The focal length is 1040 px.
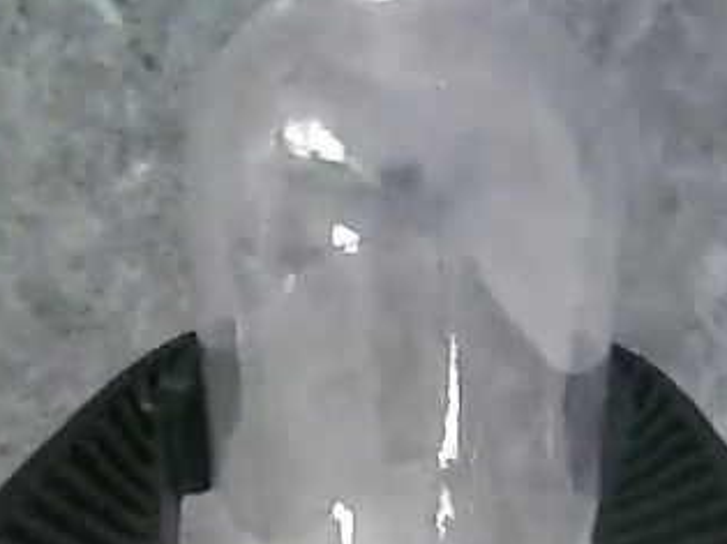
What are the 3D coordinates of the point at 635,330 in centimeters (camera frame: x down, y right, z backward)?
(0.9, 4.3, -16.3)

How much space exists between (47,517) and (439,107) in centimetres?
6.6

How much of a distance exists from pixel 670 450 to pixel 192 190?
72 millimetres

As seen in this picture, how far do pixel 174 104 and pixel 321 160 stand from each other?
0.083 ft

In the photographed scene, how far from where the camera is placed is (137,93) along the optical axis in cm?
14.2

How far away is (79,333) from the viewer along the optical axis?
0.509 ft

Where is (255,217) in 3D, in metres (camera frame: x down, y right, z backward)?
(-0.007, -0.014, -0.134)

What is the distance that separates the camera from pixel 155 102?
5.62 inches

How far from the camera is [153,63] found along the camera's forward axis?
0.141 metres

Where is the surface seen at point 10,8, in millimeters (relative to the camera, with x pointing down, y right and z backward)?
(-35, -46, -137)

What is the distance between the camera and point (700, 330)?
6.41 inches

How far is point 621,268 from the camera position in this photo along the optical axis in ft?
0.519

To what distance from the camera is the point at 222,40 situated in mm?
138

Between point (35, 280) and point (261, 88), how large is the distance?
4.7cm

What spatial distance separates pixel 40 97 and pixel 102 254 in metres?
0.024

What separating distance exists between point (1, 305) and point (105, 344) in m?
0.016

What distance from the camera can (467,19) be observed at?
0.422 feet

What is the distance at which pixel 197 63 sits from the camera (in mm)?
141
